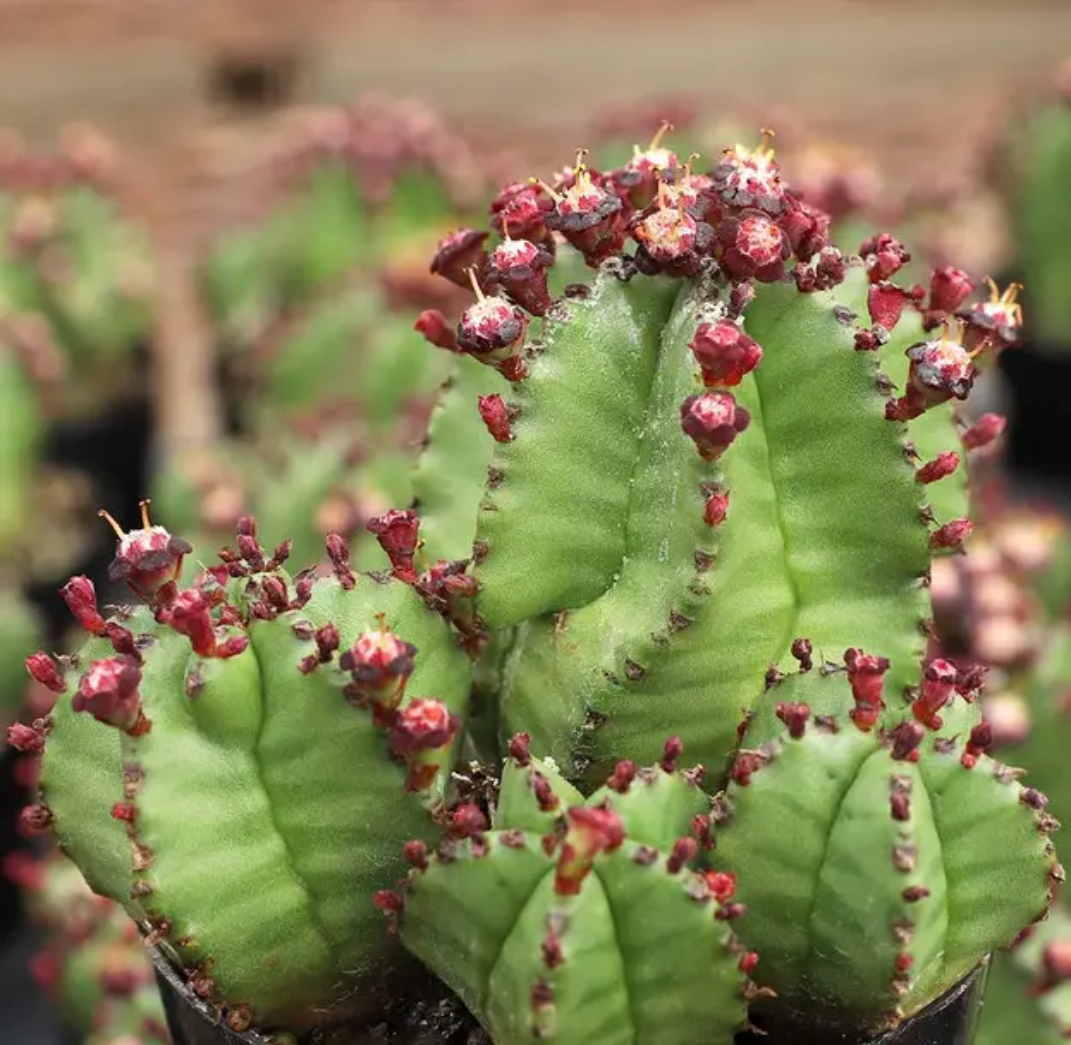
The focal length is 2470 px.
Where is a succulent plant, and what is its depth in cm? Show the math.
Pixel: (248, 765)
Edges: (241, 525), (275, 1026)
Size in the image = √((275 - 241)² + (1026 - 525)²) = 502 px
Physical size ≈ 4.0 cm
Depth = focal length · physical size / size in the image = 2470 · 4.0 / 502 = 19.7 cm
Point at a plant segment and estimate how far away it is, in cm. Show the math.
Pixel: (693, 446)
Edges: (605, 770), (760, 146)
Size in the image = √((760 - 605)² + (770 - 146)²) = 643 px
Physical size ≈ 5.2 cm
Depth = focal length · physical size / size in the image = 2470 · 5.2 / 643 = 20.0 cm
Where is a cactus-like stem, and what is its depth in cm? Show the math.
Pixel: (580, 911)
Edges: (418, 863), (752, 963)
Size in the image = √((752 - 418)² + (963 - 863)²) = 349 px
Physical size ≈ 2.6 cm
Depth = focal length · physical size / size in the image = 2470 · 2.6 / 349 = 18.4 cm
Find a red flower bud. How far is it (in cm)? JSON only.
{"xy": [588, 217], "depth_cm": 19.8}
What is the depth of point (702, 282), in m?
0.20
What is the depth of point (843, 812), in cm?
18.6
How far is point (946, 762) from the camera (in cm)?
18.8
